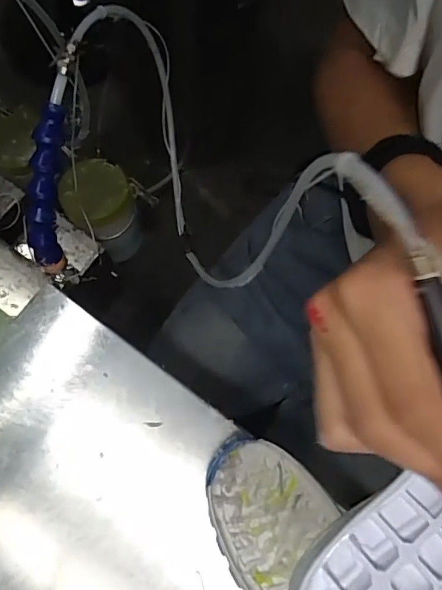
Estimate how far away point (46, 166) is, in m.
0.375
